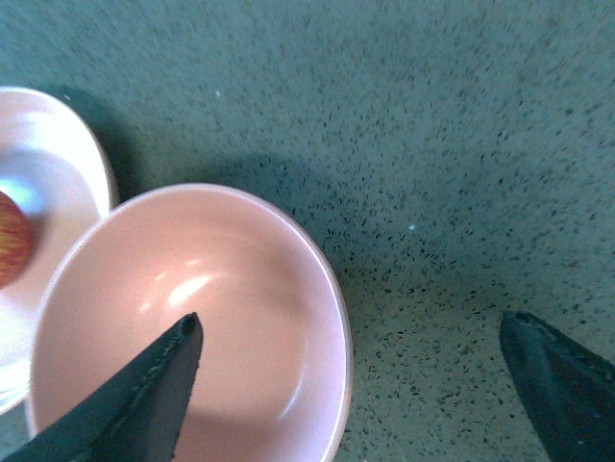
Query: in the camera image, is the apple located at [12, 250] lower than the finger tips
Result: No.
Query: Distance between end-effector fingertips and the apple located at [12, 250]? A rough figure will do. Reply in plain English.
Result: Distance from the fingertips to the apple located at [12, 250]: 8 in.
